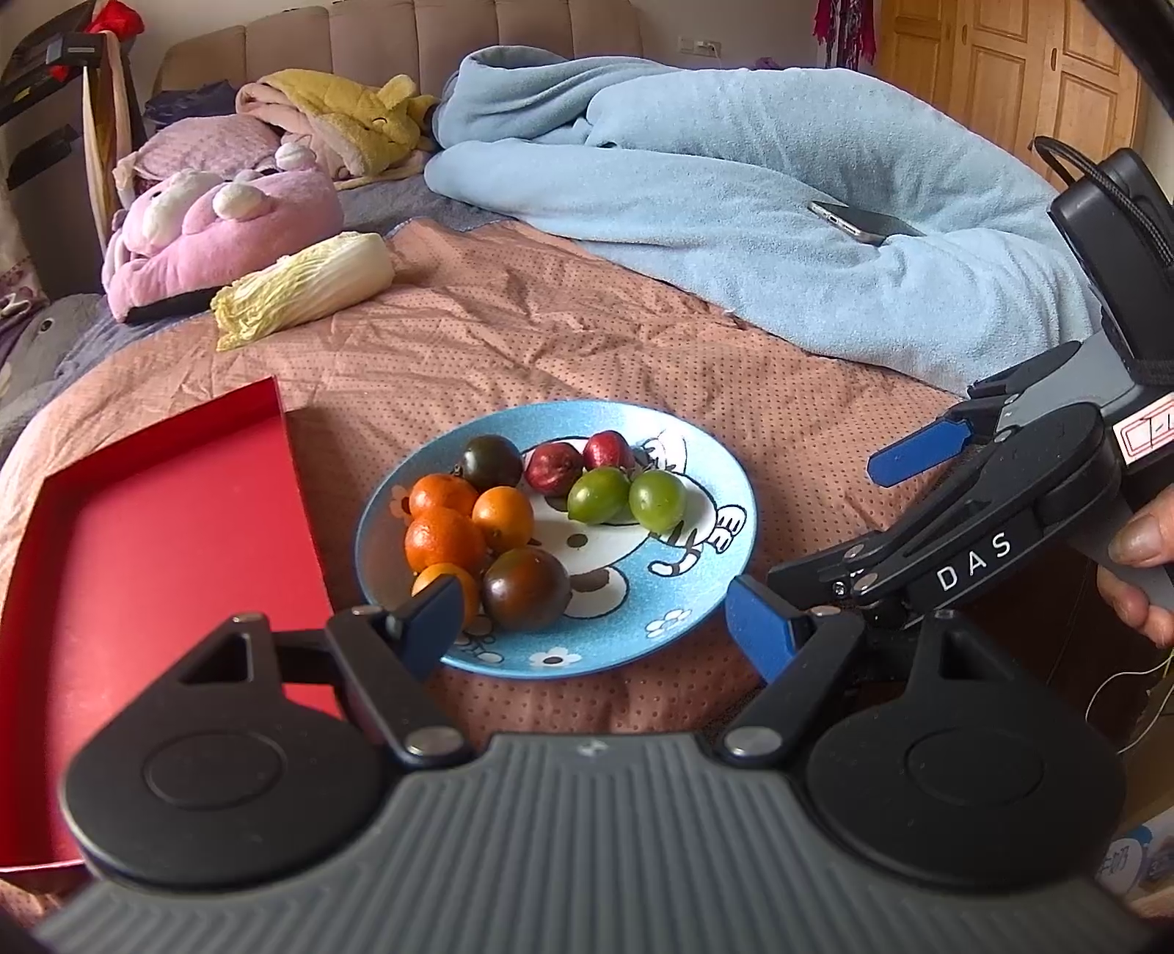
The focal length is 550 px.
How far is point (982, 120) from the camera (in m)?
1.391
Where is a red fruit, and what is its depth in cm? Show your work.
Position in the image: (556, 465)
Edge pixels: (537, 492), (569, 444)
Apparent span = sqrt((569 - 537)^2 + (492 - 444)^2) = 58 px
Actual span: about 3.2 cm
Distance from the camera = focal length * actual span / apparent span = 550 * 3.2 / 58 = 30.3 cm
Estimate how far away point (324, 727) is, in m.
0.057
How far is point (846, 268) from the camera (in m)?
0.402
